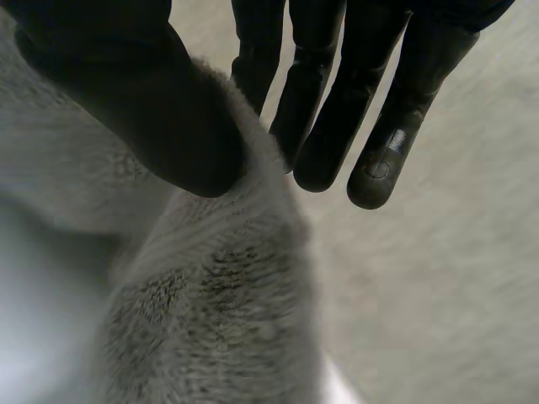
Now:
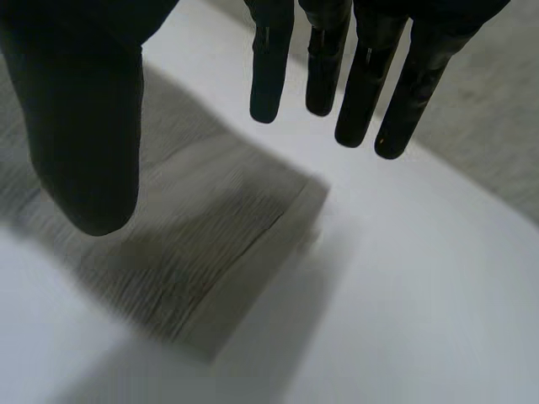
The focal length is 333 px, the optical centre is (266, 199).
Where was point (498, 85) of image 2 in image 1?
[368, 302]
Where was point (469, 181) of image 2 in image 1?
[335, 370]
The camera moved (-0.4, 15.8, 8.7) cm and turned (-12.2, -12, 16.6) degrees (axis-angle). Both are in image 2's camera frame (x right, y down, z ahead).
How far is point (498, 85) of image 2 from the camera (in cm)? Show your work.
Match in image 1: (368, 302)
Lens distortion: small
Without the rotation = (368, 302) rotated by (12.2, 12, -16.6) degrees = (462, 190)
Parallax in y = 190 - 85 = 105 px
Pixels from centre = 190 - 199 = -9 px
Depth = (focal length · move down - pixels from centre · move ahead) / parallax = (333 · 15.8 - (-9) · 8.7) / 105 = (5261.4 - (-78.3)) / 105 = 5339.7 / 105 = 50.9 cm
